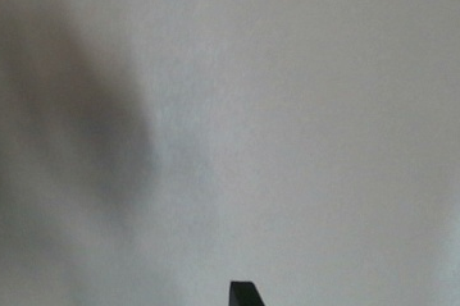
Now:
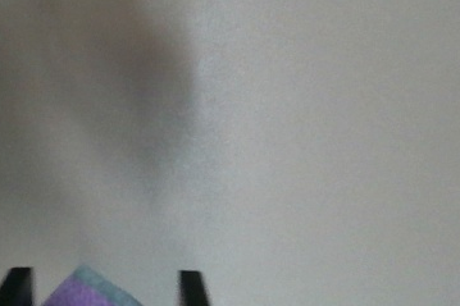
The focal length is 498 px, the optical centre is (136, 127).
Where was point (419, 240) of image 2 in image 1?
[380, 247]
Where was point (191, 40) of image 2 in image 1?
[148, 95]
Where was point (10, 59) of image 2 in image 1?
out of view
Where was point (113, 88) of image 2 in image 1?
[83, 144]
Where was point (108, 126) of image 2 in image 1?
[82, 176]
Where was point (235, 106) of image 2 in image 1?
[195, 148]
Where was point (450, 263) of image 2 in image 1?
[411, 264]
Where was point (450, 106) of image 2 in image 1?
[387, 128]
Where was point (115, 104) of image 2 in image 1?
[87, 157]
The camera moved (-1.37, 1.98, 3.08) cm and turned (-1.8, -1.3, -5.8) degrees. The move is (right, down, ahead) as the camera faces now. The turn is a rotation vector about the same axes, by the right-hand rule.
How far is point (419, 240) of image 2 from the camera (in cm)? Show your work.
Same point in image 1: (380, 247)
Lens distortion: small
With the camera's turn undone = (380, 247) rotated by (1.8, 1.3, 5.8) degrees = (379, 256)
Shift in x = 379 − 419 = -40 px
Pixels from centre = 379 − 136 = 243 px
Depth = (focal length × move right − pixels from centre × move ahead) / shift = (498 × (-1.37) − 243 × 3.08) / (-40) = (-682.26 − 748.44) / (-40) = -1430.7 / (-40) = 35.8 cm
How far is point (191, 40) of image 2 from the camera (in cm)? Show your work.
Same point in image 1: (148, 95)
Lens distortion: small
With the camera's turn undone = (148, 95) rotated by (1.8, 1.3, 5.8) degrees = (163, 81)
Shift in y = 81 − 40 = 41 px
Pixels from centre = 81 − 127 = -46 px
Depth = (focal length × move down − pixels from centre × move ahead) / shift = (498 × 1.98 − (-46) × 3.08) / 41 = (986.04 − (-141.68)) / 41 = 1127.72 / 41 = 27.5 cm
